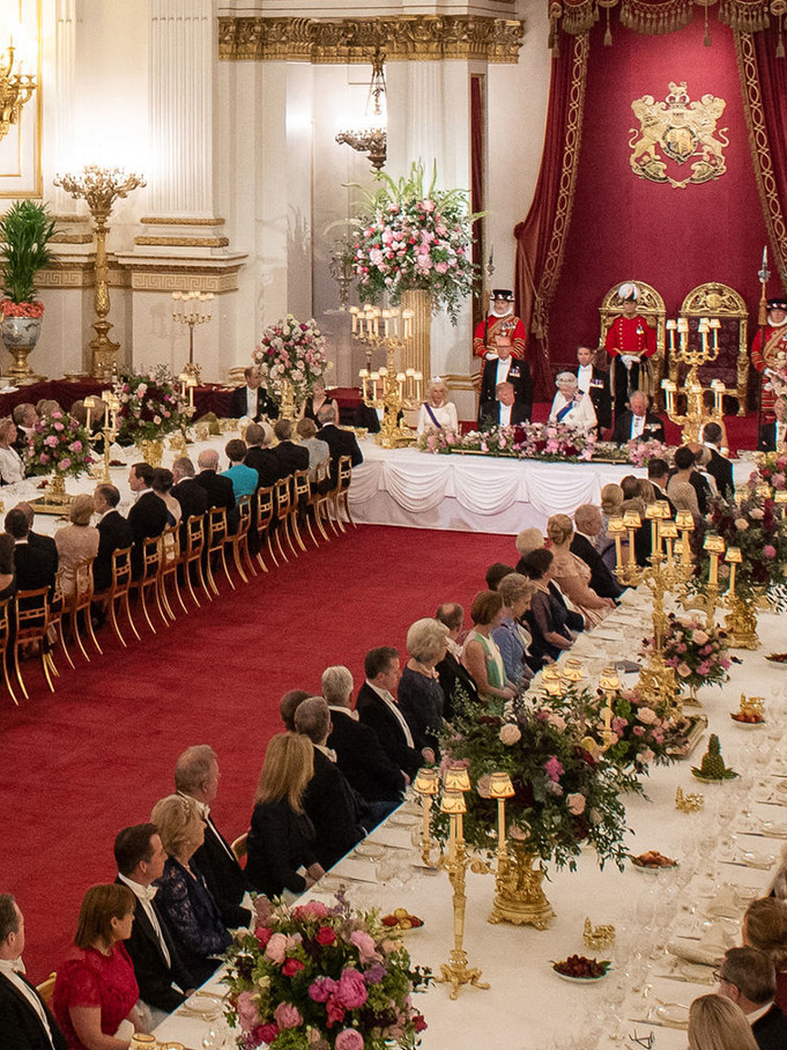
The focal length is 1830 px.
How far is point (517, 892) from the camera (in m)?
6.637
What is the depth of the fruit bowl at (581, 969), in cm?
620.7
